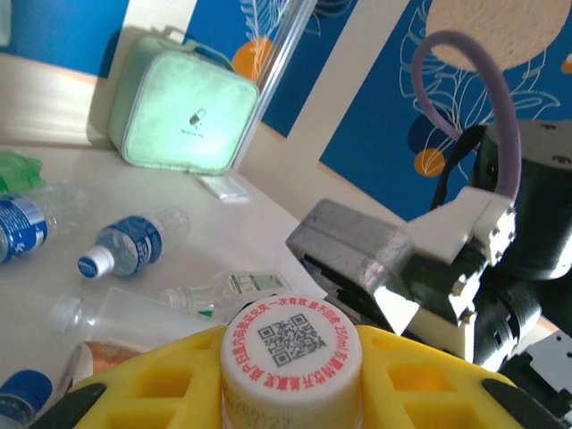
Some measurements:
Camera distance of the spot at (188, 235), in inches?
22.0in
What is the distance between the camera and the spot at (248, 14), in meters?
0.769m
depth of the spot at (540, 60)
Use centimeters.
63.0cm
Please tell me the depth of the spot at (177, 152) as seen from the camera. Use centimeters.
71.0cm
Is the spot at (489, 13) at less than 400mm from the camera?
no
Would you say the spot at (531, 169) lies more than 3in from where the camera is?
yes
